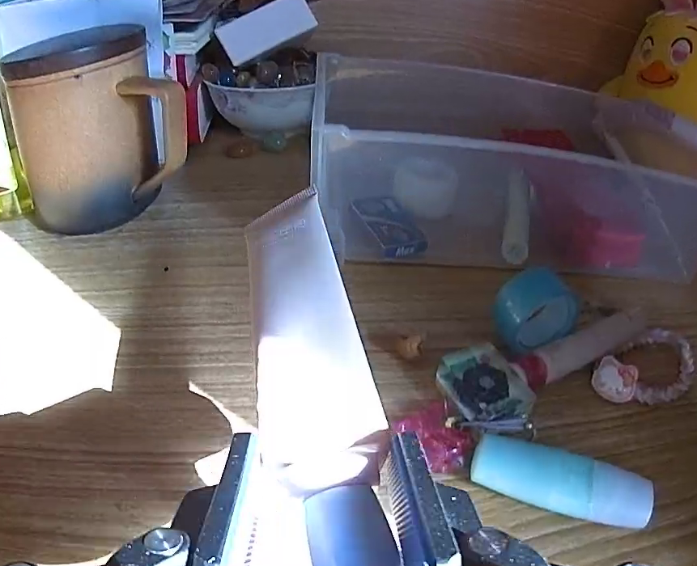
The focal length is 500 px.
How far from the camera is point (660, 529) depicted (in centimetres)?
14.6

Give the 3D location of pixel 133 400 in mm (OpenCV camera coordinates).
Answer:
(-87, 47, 184)

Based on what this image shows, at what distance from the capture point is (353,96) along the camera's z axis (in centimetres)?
35.4

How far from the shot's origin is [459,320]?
234 millimetres

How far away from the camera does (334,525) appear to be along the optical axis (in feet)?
0.33

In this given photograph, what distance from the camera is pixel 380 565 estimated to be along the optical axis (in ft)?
0.29

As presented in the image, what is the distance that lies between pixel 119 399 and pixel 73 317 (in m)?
0.06

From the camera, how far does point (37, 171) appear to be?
9.51 inches

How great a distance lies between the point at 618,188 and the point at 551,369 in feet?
0.36

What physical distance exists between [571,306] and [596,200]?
0.07 meters

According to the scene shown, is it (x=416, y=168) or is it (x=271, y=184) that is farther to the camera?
(x=271, y=184)

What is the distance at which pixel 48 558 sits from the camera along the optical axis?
126 millimetres

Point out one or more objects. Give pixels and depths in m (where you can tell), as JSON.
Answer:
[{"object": "clear plastic bin", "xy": [490, 155]}, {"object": "wooden desk", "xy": [5, 448], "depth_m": 0.156}, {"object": "pale pink tube", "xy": [308, 325], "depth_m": 0.145}]

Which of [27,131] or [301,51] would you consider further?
[301,51]

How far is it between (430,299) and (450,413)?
76 millimetres

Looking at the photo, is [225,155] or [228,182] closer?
[228,182]

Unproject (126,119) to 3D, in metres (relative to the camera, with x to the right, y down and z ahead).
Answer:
(-0.121, -0.093, 0.245)

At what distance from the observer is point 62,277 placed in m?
0.24
